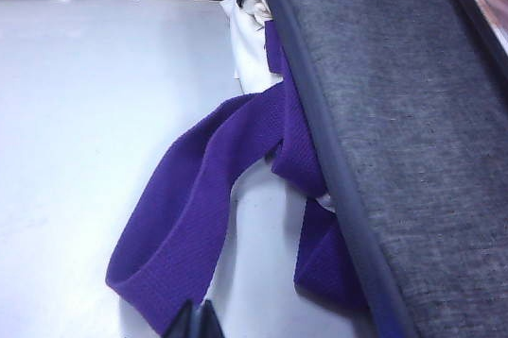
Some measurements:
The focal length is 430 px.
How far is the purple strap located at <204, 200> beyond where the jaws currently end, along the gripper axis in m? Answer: 0.108
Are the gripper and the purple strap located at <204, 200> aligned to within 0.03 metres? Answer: No.
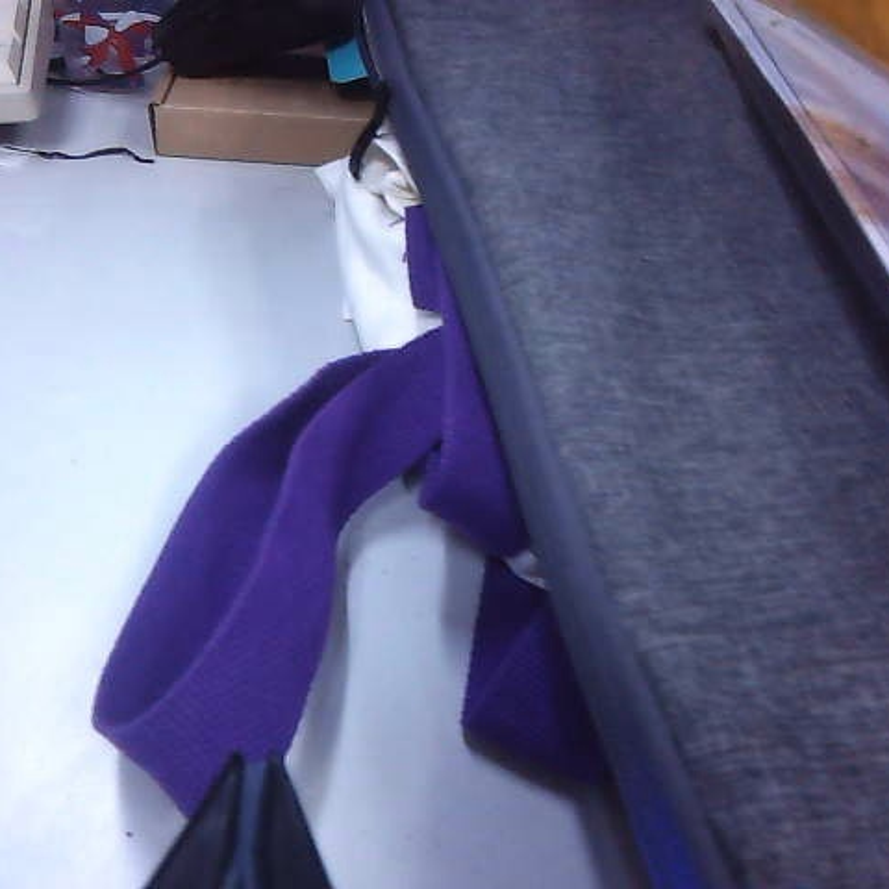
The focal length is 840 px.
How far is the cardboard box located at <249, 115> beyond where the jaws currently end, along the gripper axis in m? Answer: 0.409
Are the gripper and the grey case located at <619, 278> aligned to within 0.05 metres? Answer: No.
